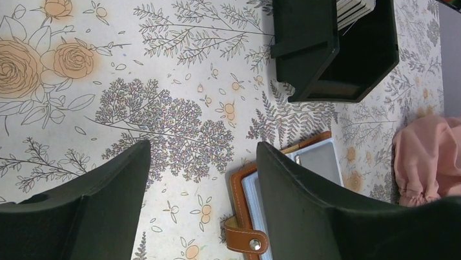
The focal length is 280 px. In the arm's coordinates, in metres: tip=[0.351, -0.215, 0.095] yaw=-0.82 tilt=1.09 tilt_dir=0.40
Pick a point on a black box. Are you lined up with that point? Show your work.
Black box: pixel (307, 17)
Spot straight below the gripper: (145, 144)
Gap right in the picture ≈ 0.138 m
Gap up in the picture ≈ 0.120 m
Picture right, in the arm's axes = (cos(yaw), sin(yaw)) = (cos(-0.82), sin(-0.82)) = (0.682, -0.731)
Picture up, in the arm's axes = (-sin(yaw), cos(yaw)) = (0.731, 0.682)
Move = gap right * picture right + gap up * picture up = 0.138 * (0.682, -0.731) + 0.120 * (0.731, 0.682) = (0.182, -0.019) m
Goal = tip + move = (0.351, -0.215) + (0.182, -0.019) = (0.533, -0.234) m
Length of the move = sqrt(0.182^2 + (-0.019)^2) = 0.183 m
Lined up (within 0.02 m)? 0.183 >= 0.02, so no
